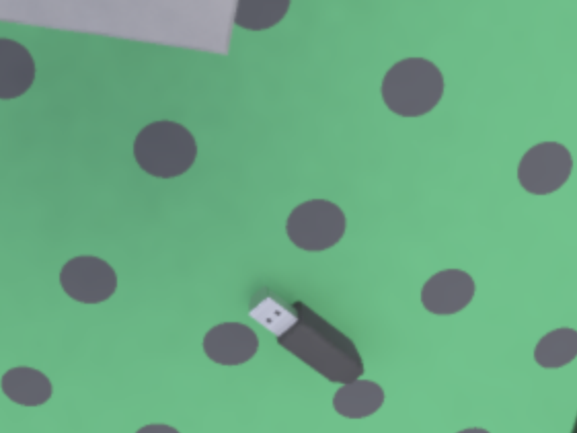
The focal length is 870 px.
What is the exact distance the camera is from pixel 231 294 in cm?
25.2

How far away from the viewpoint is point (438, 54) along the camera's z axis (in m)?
0.221

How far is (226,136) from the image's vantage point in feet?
0.745

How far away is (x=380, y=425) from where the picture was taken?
28.3 cm

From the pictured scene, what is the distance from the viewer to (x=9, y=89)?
0.215 m

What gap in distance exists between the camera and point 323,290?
25.4 centimetres

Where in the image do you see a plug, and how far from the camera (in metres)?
(309, 337), 0.246 metres

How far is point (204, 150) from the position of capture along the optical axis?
22.9 cm
